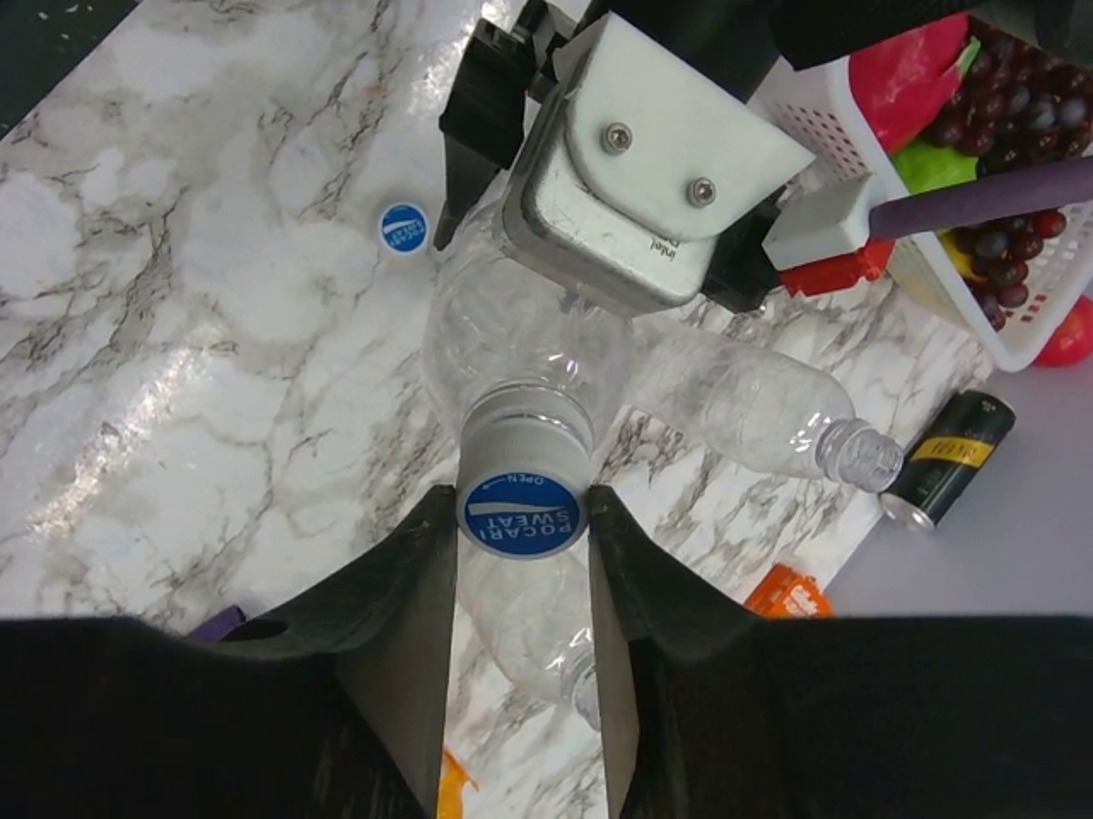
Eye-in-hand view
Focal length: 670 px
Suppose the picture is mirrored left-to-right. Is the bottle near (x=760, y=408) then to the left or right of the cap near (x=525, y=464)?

left

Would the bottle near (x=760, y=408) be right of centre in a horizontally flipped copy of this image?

no

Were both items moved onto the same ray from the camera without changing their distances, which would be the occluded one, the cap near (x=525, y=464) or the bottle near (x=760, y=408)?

the bottle

